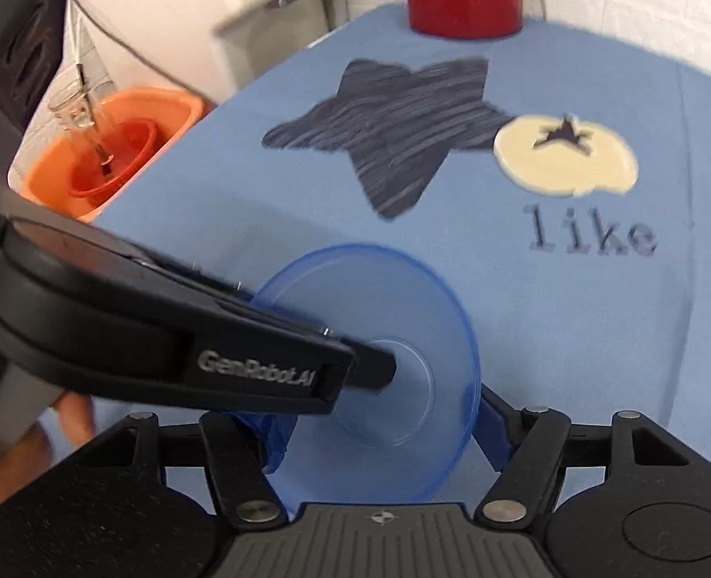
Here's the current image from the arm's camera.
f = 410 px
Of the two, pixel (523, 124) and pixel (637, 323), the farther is pixel (523, 124).
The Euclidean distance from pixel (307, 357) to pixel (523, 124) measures 265 mm.
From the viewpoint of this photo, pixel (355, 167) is 276 mm away.
